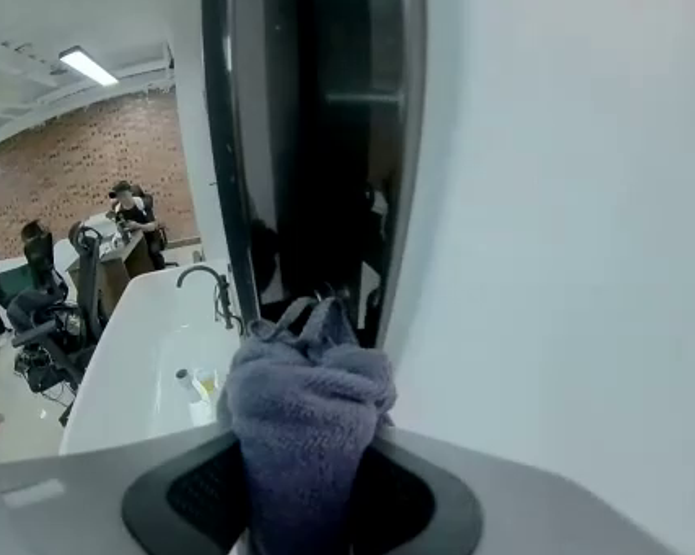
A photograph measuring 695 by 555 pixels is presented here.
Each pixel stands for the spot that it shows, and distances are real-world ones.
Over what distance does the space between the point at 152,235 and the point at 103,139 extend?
2142mm

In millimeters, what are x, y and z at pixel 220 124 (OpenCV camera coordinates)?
(-74, -97, 128)

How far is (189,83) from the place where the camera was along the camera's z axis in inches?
67.68

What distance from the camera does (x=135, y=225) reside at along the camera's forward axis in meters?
1.809

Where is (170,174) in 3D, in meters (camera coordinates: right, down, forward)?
(-2.575, -1.612, 2.976)

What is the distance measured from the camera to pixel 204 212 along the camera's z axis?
2258 mm

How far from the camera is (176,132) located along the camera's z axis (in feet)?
9.106

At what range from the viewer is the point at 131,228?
1740mm

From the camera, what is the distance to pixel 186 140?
1.949 m

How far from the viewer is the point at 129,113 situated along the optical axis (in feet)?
7.609

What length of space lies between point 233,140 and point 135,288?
1.818 metres

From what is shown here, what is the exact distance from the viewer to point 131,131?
2.441 m

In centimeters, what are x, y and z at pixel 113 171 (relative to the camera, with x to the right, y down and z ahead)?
(-336.7, -169.4, 252.9)

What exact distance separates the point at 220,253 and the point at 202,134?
124.7 centimetres

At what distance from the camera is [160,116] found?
2.571 meters
